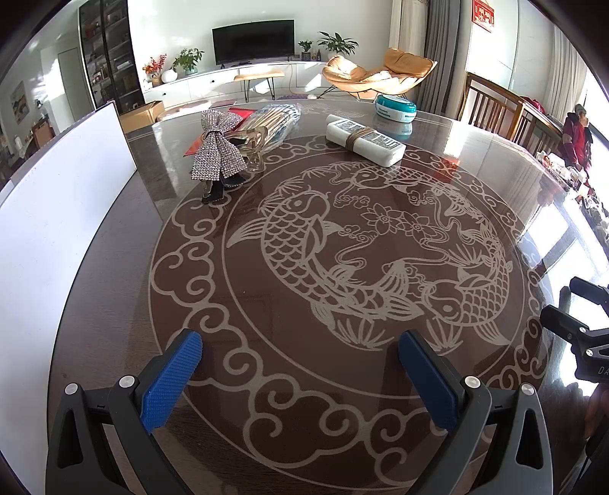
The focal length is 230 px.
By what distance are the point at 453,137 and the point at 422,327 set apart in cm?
39.0

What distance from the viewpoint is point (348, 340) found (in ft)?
0.39

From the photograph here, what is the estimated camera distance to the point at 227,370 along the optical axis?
108 mm

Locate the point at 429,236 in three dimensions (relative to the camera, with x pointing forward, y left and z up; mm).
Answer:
(162, -103, 22)

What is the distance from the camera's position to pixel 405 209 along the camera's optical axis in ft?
0.59

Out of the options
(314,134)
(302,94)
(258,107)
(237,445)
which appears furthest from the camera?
(302,94)

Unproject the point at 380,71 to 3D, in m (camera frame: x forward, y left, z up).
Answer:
(1.143, -0.564, 1.330)

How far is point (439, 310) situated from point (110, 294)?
22.6 cm

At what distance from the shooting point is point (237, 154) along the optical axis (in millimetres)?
168

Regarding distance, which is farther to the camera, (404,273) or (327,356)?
(404,273)

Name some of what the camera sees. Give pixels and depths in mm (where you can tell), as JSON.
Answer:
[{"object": "clear packet", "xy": [276, 122]}, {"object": "sequin bow", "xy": [217, 154], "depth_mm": 158}, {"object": "teal container", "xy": [395, 107], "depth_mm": 300}]

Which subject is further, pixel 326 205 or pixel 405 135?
pixel 405 135

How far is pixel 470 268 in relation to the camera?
0.14m

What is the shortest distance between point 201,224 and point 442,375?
179 mm

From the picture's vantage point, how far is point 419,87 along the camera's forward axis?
5.921 ft

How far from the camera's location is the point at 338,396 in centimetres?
10.0

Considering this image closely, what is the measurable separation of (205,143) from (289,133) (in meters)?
0.14

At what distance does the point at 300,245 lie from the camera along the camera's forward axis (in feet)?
0.51
